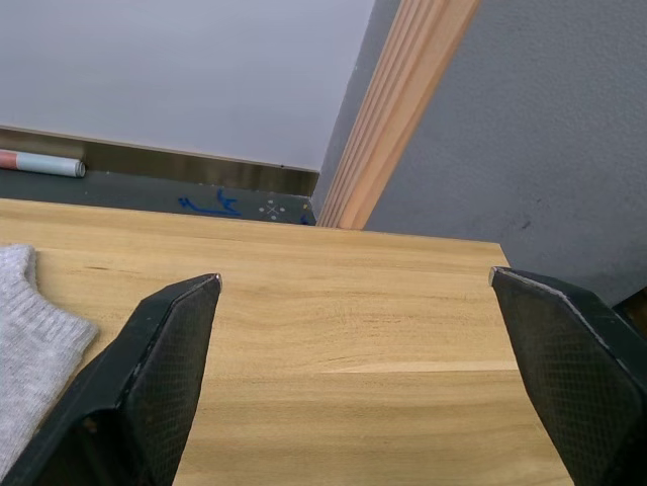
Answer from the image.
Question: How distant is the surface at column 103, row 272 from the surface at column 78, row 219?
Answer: 4.4 cm

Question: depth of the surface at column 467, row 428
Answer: Close to 20.1 cm.

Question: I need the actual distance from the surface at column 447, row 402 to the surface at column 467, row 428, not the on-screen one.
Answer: Roughly 1.5 cm.

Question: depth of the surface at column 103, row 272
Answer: The camera is 21.6 cm from the surface at column 103, row 272.

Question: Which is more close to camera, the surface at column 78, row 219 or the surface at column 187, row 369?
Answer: The surface at column 187, row 369 is closest.

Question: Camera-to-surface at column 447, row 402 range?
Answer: The depth is 20.9 cm.

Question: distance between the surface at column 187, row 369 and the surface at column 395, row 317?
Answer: ~17.4 cm

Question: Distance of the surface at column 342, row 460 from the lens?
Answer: Close to 17.8 cm.

